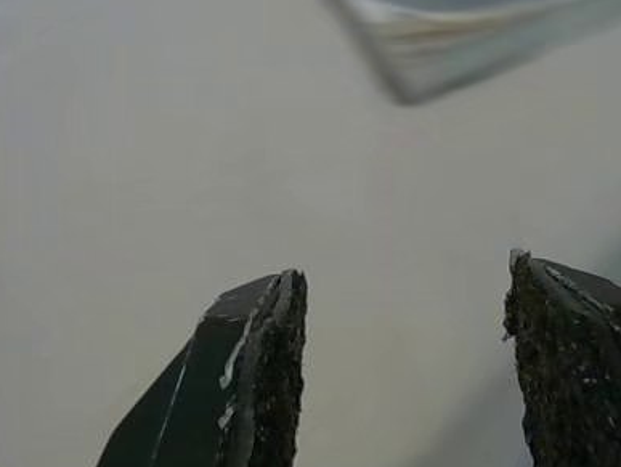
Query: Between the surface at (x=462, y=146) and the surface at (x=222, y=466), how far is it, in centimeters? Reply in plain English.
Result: The actual distance between the surface at (x=222, y=466) and the surface at (x=462, y=146) is close to 18.7 centimeters.
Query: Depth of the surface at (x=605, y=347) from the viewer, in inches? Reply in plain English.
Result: From the lens, the surface at (x=605, y=347) is about 2.8 inches away.
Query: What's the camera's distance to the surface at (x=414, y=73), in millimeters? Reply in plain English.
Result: The surface at (x=414, y=73) is at a depth of 262 millimeters.
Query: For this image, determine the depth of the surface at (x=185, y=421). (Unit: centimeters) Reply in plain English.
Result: Measured from the camera, the surface at (x=185, y=421) is 7.0 centimeters away.
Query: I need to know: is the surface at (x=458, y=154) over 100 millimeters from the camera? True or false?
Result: True.
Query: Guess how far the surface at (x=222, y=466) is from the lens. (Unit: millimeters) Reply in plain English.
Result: In camera coordinates, the surface at (x=222, y=466) has a depth of 65 millimeters.
